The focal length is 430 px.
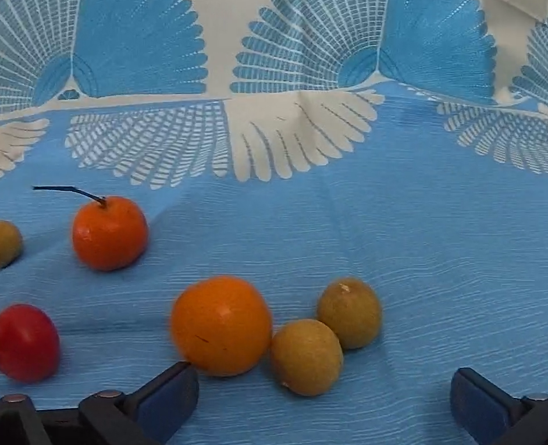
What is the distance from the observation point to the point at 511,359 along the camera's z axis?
0.477 feet

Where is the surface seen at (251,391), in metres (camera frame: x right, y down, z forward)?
(-0.009, 0.058, 0.142)

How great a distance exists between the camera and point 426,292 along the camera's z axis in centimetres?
17.9

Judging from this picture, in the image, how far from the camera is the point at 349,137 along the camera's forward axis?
0.986ft

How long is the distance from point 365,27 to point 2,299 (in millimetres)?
367

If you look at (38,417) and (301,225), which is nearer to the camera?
(38,417)

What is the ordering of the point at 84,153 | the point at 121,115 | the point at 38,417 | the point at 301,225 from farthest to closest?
the point at 121,115
the point at 84,153
the point at 301,225
the point at 38,417

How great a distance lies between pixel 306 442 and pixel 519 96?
41.9cm

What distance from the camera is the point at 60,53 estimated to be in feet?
1.165

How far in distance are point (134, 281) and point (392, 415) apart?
12.3 cm

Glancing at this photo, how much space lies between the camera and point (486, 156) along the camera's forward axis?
0.297 meters

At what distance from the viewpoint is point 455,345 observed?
0.154 metres

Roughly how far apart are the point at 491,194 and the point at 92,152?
0.277 m

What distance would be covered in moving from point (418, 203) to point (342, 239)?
5.7 cm

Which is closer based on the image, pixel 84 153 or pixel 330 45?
pixel 84 153

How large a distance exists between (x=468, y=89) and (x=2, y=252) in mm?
414

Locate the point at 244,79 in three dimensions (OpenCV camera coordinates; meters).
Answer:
(-0.028, -0.129, 0.381)

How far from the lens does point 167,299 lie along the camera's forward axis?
7.06 inches

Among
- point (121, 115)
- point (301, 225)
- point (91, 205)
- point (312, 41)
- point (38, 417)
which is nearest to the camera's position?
point (38, 417)

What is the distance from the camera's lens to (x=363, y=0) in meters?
0.370

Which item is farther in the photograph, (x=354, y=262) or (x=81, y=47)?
(x=81, y=47)

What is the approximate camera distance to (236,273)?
0.193 metres

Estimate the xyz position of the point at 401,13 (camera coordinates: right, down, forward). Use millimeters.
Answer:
(116, -205, 374)
